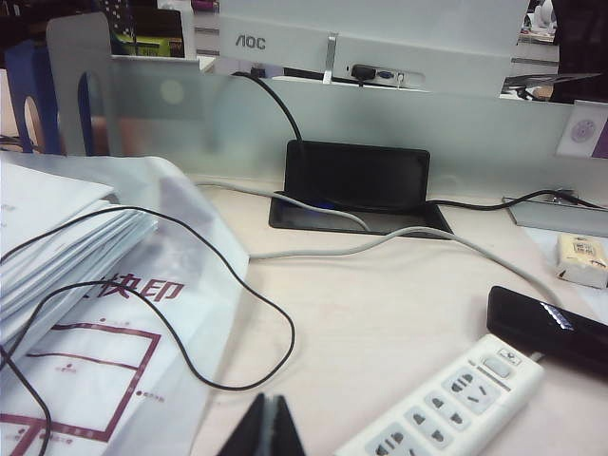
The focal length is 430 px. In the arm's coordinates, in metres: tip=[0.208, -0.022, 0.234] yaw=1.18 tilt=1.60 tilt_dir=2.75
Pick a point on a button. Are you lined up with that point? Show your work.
Button: at (496, 365)
Going straight down, the gripper lands: below the image
Offset right in the image ≈ 0.171 m
Offset up in the image ≈ 0.205 m
Image right, in the arm's axes = (cos(yaw), sin(yaw)) = (cos(1.18), sin(1.18)) = (0.381, 0.925)
Image up, in the arm's axes = (-sin(yaw), cos(yaw)) = (-0.925, 0.381)
Move = offset right × image right + offset up × image up = 0.171 × (0.381, 0.925) + 0.205 × (-0.925, 0.381) = (-0.124, 0.236) m
Goal = tip + move = (0.208, -0.022) + (-0.124, 0.236) = (0.084, 0.214) m
Distance to move = √((-0.124)² + 0.236²) = 0.267 m
Lined up (within 0.02 m)? 0.267 ≥ 0.02, so no
